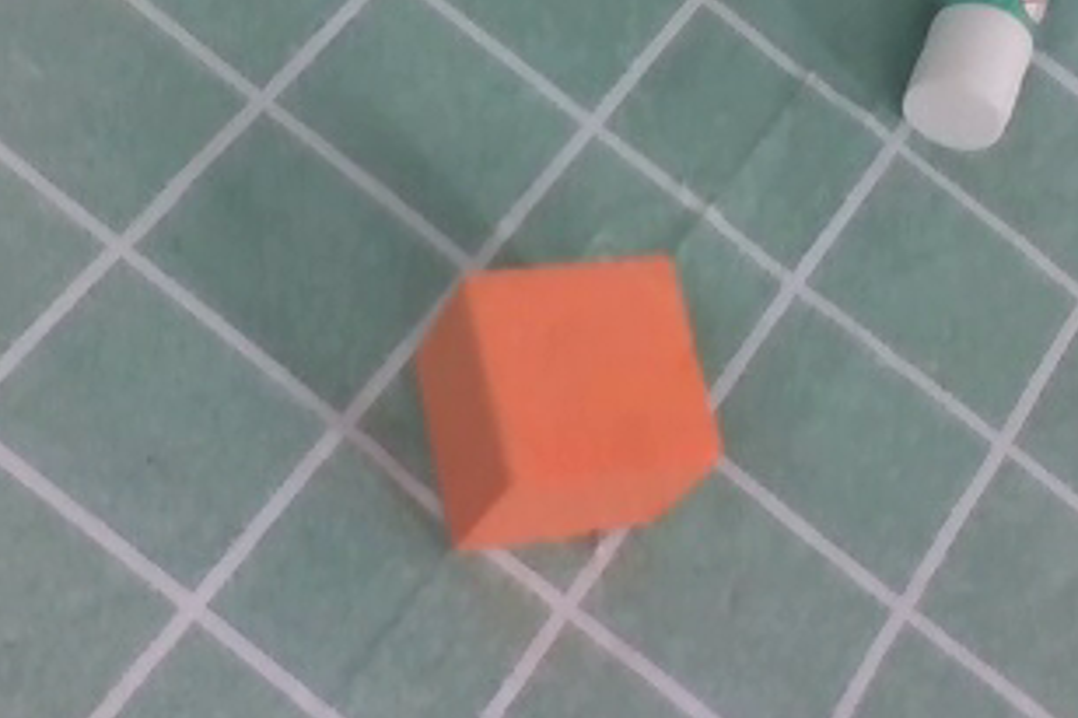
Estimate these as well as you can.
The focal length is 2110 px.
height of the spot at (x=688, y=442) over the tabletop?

3.8 centimeters

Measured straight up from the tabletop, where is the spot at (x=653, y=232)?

0.0 centimeters

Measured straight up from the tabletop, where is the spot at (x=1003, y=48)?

2.1 centimeters

